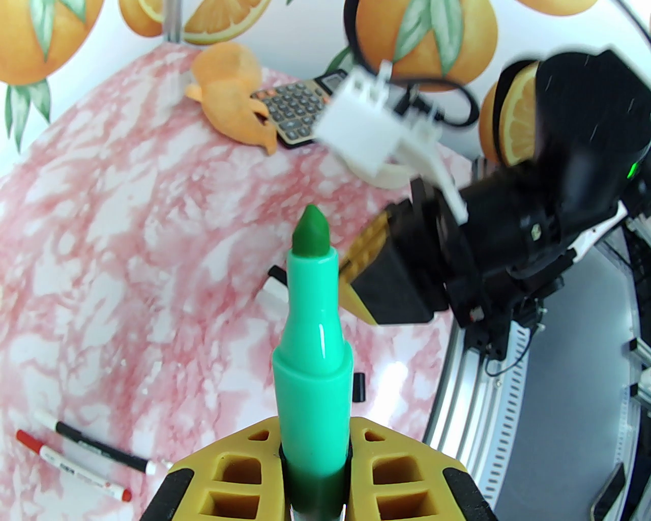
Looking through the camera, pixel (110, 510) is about 210 mm away.
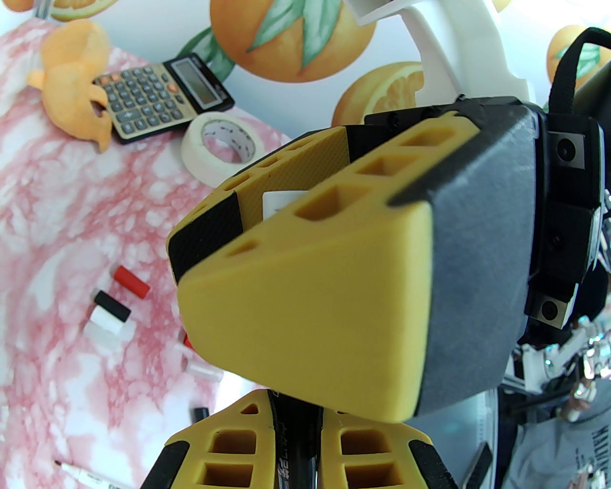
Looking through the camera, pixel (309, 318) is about 42 mm away.
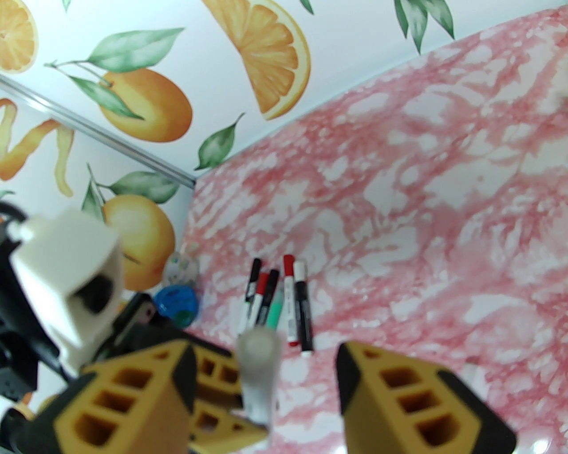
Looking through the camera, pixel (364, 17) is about 389 mm away.
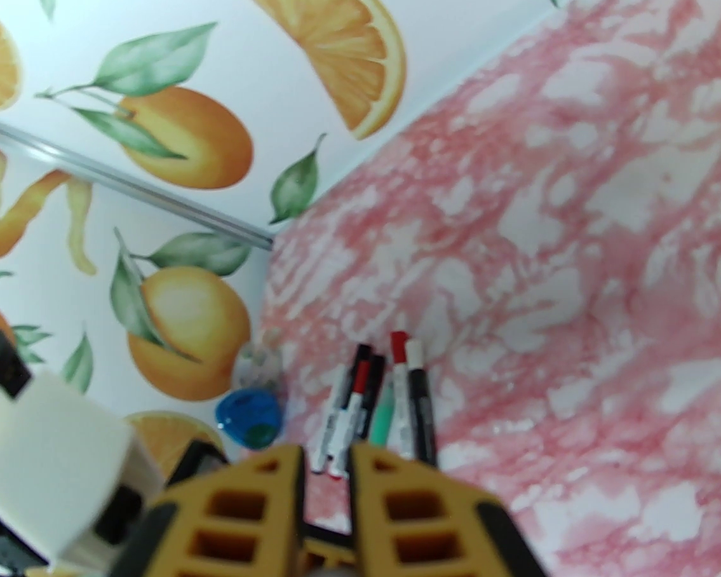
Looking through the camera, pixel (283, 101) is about 583 mm away.
